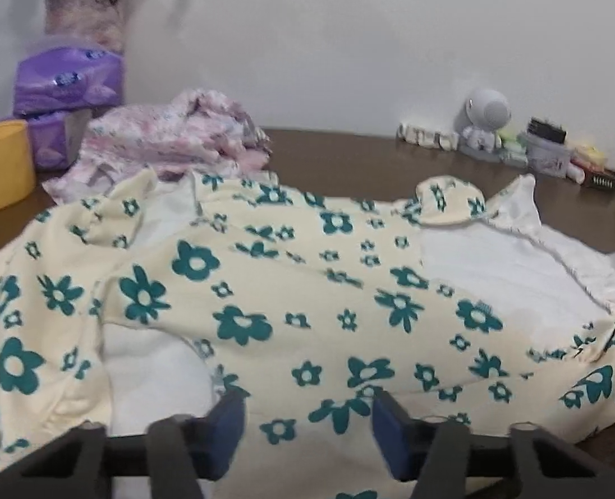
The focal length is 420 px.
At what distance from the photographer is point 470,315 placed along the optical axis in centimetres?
25.0

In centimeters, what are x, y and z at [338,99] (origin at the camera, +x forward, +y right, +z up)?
(69.4, 5.3, 26.1)

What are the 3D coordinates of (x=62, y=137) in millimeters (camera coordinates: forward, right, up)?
(425, -287, 142)

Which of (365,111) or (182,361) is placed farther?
(365,111)

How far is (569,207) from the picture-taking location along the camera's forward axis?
0.56 m

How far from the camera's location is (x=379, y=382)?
19.7cm

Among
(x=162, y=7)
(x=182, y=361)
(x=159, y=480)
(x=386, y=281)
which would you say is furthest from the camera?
(x=162, y=7)

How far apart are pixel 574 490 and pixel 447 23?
768 millimetres

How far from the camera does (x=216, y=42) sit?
620 mm

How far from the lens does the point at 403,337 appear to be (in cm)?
23.4

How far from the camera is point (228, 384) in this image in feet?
0.63

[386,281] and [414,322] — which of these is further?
[386,281]

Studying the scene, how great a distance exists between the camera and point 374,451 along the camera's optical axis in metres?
0.16

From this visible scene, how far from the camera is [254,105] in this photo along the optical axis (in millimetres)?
680

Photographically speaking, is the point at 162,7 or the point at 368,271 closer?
the point at 368,271

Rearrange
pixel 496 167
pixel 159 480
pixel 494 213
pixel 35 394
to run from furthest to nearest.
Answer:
pixel 496 167, pixel 494 213, pixel 35 394, pixel 159 480

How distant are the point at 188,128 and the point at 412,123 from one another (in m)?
0.45

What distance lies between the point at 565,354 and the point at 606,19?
0.87 meters

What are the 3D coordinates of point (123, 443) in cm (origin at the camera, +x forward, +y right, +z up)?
(8.4, -4.3, -4.4)

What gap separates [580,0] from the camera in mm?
623

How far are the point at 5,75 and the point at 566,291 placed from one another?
2.885 ft

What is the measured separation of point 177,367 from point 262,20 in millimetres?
600

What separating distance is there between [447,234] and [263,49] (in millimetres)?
461
